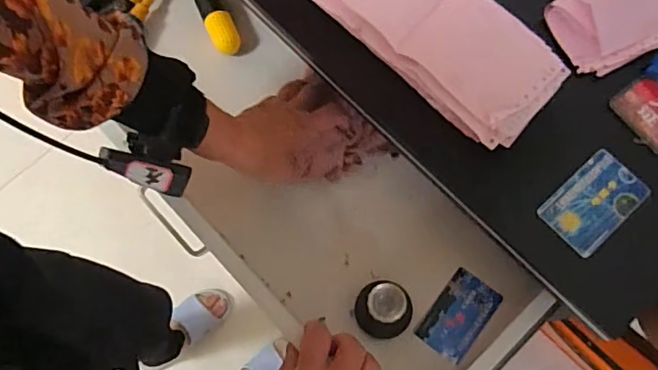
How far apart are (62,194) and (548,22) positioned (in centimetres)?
122.2

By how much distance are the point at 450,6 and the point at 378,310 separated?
28.2cm

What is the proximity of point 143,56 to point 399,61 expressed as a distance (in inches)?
8.22

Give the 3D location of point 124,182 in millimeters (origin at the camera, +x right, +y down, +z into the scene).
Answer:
(-526, -4, 1359)

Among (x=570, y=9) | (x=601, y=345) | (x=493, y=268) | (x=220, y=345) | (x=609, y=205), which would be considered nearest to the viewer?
(x=609, y=205)

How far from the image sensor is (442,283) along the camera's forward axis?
1.755 feet

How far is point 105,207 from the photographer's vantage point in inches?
52.75

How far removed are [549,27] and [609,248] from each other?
219 millimetres

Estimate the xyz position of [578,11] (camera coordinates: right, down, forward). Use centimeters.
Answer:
(22.6, -15.7, 47.6)

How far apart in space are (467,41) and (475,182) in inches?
6.47

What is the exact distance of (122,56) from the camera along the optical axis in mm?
371

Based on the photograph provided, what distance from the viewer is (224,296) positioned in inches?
51.74

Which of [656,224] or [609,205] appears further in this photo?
[656,224]

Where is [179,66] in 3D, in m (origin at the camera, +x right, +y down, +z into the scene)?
(-0.123, -0.097, 0.440)

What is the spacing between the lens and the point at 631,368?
2.311 feet

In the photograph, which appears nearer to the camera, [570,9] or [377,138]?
[570,9]

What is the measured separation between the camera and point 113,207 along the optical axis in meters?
1.345

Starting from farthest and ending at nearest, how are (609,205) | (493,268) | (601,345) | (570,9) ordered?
(601,345) → (493,268) → (570,9) → (609,205)

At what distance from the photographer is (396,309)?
465 millimetres

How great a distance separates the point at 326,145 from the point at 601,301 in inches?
12.26

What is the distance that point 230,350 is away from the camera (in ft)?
4.071

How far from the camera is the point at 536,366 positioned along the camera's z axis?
2.704 ft

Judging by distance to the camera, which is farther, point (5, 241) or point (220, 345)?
point (220, 345)
